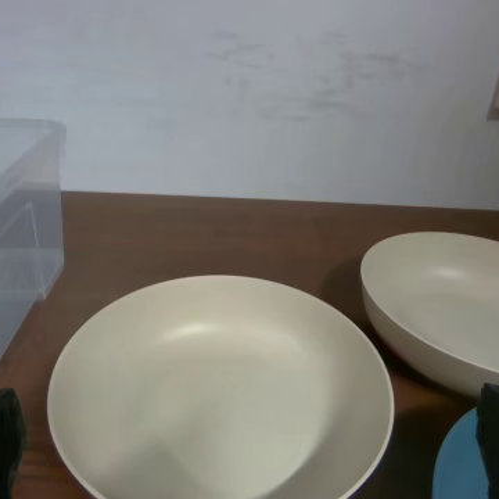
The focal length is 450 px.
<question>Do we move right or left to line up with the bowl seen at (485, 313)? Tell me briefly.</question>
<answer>Right, that's it.</answer>
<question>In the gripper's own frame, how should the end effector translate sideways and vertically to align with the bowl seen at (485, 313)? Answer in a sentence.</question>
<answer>It's 23 centimeters right and 16 centimeters down in the gripper's frame.</answer>
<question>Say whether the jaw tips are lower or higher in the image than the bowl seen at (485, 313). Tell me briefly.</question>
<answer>In the image, the jaw tips appear lower than the bowl seen at (485, 313).</answer>
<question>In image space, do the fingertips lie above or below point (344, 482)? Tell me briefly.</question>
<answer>The fingertips appear above point (344, 482) in the image.</answer>
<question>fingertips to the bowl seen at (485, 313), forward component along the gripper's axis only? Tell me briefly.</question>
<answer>Approximately 28 centimeters.</answer>
